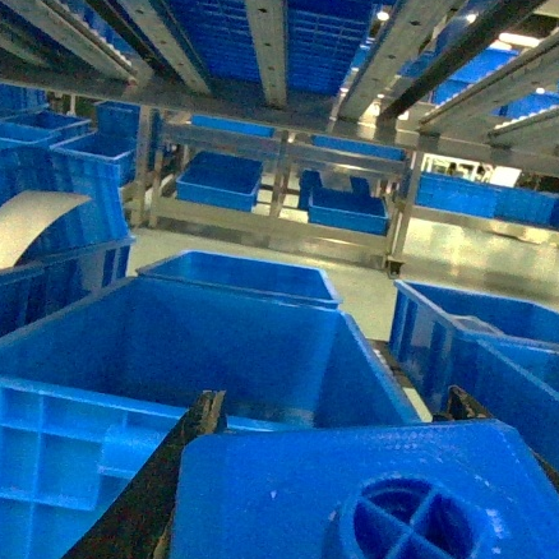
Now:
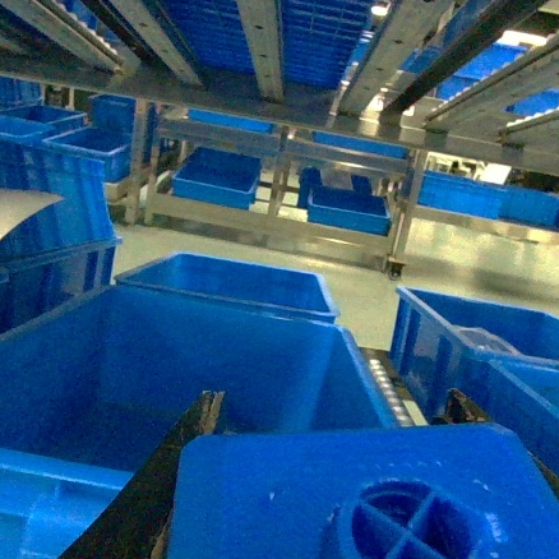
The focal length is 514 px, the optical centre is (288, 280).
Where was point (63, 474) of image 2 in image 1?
[131, 406]
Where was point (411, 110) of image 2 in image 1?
[406, 114]
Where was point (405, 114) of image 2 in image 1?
[400, 118]
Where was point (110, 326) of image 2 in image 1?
[134, 313]
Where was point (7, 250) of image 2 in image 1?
[39, 247]
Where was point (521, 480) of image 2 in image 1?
on the gripper
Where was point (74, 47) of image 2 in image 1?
[94, 60]
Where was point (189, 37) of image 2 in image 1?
[201, 51]
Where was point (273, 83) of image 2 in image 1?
[278, 92]
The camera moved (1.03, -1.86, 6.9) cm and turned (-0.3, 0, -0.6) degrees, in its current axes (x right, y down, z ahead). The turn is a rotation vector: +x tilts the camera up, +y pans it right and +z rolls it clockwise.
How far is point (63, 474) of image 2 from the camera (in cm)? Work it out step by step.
Match in image 1: (131, 406)
Lens distortion: small
With the camera's turn undone = (131, 406) rotated by (0.3, 0, 0.6) degrees = (130, 402)
Parallax in y = 402 − 474 = -72 px
Pixels from centre = 402 − 280 = 122 px
Depth = (focal length × move down − pixels from centre × move ahead) ÷ parallax = (514 × (-1.86) − 122 × 6.9) ÷ (-72) = (-956.04 − 841.8) ÷ (-72) = -1797.84 ÷ (-72) = 25.0 cm
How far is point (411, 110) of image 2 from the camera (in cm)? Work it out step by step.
Match in image 1: (406, 114)
Lens distortion: small
With the camera's turn undone = (406, 114) rotated by (0.3, 0, 0.6) degrees = (408, 112)
Parallax in x = 408 − 411 = -3 px, too small to triangulate
Depth by eye ≈ 95.8 cm
